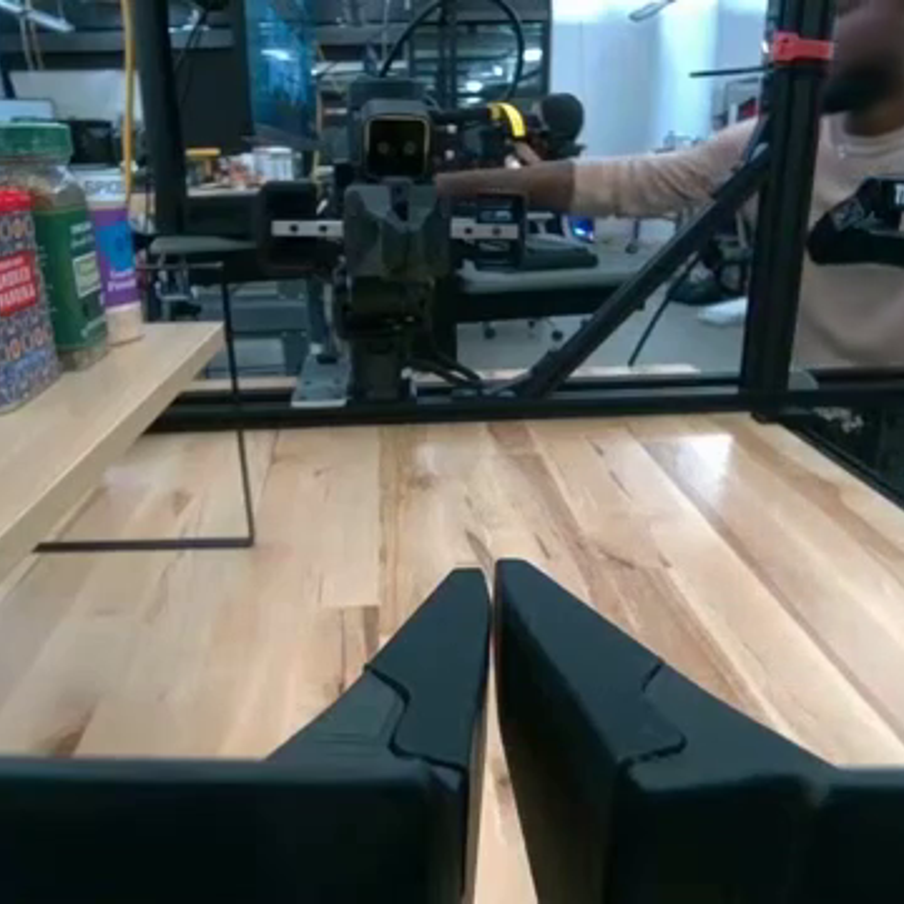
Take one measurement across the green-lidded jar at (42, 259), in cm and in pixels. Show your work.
Actual size ≈ 11.1 cm
Edge pixels: (7, 123), (71, 366)
Size in the image = √((71 - 7)² + (366 - 123)²) = 251 px
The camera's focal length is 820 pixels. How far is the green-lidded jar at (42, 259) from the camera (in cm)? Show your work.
Depth = focal length × actual size / size in the image = 820 × 11.1 / 251 = 36.3 cm
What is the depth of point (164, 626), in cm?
46.0
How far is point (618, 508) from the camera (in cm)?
59.9
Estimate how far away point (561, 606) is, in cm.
8.6
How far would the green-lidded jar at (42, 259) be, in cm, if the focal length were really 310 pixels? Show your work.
Depth = focal length × actual size / size in the image = 310 × 11.1 / 251 = 13.7 cm
